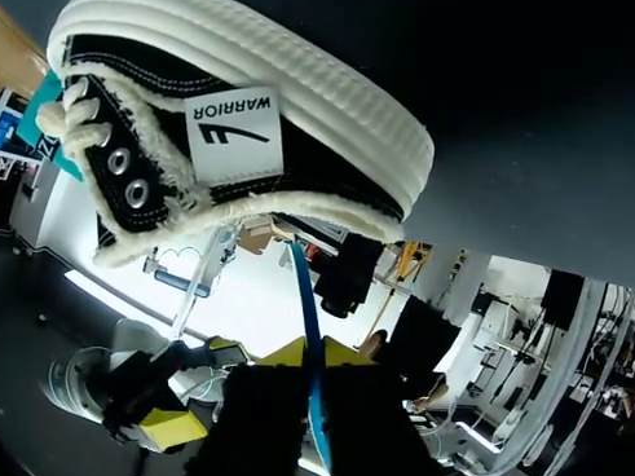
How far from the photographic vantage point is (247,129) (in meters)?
0.09

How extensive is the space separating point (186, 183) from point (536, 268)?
2.90m

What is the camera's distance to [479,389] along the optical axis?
4333mm

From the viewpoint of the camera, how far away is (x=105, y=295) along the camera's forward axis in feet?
7.90

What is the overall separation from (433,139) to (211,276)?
69.10 inches

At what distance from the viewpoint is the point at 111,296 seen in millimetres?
2440

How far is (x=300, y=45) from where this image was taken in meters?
0.09

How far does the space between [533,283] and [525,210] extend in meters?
3.33

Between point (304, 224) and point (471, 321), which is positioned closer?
point (304, 224)

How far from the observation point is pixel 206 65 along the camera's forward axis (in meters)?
0.08

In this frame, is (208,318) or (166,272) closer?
(166,272)

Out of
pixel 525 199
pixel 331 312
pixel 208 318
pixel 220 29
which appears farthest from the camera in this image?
pixel 208 318

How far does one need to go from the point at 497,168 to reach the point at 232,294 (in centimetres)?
324.8

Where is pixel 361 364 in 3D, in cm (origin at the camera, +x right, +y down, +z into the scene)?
(1.5, 4.2, 8.3)

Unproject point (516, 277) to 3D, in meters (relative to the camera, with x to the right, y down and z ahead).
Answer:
(2.314, 0.467, 2.515)

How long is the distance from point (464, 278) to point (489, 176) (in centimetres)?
151.7

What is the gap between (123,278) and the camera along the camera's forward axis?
8.467 feet

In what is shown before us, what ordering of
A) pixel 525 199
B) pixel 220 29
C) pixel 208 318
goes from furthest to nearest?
1. pixel 208 318
2. pixel 525 199
3. pixel 220 29

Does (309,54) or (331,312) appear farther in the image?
(331,312)

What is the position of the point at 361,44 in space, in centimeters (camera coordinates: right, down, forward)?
(1.7, -7.1, 8.0)

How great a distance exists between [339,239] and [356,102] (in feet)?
4.73

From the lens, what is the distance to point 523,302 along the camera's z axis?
3137mm

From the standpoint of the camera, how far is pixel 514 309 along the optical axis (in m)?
3.74
